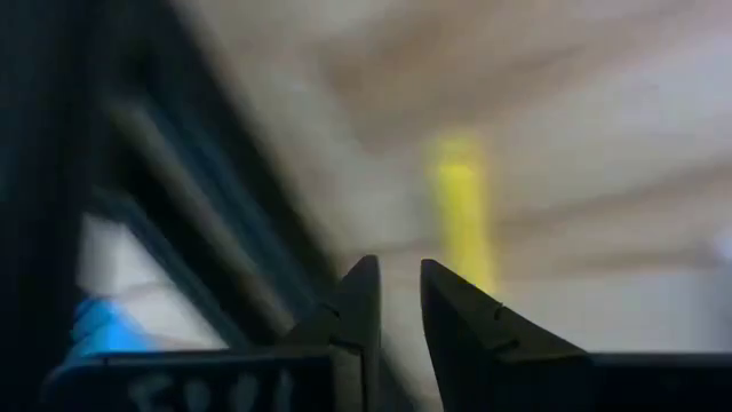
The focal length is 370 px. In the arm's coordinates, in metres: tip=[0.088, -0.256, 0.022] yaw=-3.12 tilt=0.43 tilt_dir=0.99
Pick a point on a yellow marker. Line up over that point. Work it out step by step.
Yellow marker: at (460, 218)
Where the gripper would land: (416, 224)
Gap right in the picture ≈ 0.014 m
Gap up in the picture ≈ 0.007 m
Picture right, in the arm's axes = (cos(yaw), sin(yaw)) = (cos(-3.12), sin(-3.12)) = (-1.000, -0.022)
Picture up, in the arm's axes = (-sin(yaw), cos(yaw)) = (0.022, -1.000)
Move = gap right × picture right + gap up × picture up = 0.014 × (-1.000, -0.022) + 0.007 × (0.022, -1.000) = (-0.014, -0.007) m
Target = tip + move = (0.088, -0.256) + (-0.014, -0.007) = (0.074, -0.263) m
Length of the move = √((-0.014)² + (-0.007)²) = 0.016 m
Lined up to begin with (within 0.02 m)? 0.016 < 0.02, so yes
